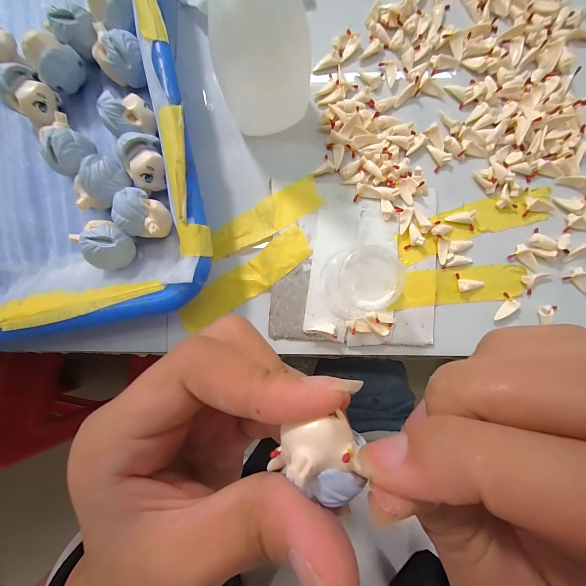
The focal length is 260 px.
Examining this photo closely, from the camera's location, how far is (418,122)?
155mm

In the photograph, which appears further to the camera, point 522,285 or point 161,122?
point 522,285

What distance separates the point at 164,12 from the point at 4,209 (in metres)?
0.138

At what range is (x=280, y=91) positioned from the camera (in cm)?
12.9

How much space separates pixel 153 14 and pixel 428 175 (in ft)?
0.536

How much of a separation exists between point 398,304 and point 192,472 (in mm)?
123

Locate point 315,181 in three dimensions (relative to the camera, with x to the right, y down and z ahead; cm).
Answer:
(1.3, -6.5, 14.9)

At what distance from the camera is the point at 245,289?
14.9cm

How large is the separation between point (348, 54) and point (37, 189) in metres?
0.198

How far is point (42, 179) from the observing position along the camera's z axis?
149 millimetres

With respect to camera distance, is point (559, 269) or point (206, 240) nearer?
point (206, 240)

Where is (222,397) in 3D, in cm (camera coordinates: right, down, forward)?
(-1.9, 2.7, 6.8)

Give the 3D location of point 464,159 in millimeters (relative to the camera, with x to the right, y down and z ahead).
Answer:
(100, -78, 150)

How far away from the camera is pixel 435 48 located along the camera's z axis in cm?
15.2

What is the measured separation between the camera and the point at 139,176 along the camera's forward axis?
133mm

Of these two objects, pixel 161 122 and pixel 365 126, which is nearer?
pixel 161 122

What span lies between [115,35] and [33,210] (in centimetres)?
10.3

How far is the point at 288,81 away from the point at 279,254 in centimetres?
8.5

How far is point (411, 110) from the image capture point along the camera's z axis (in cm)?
15.4

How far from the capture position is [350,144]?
0.149 metres

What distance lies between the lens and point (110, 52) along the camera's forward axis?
133mm
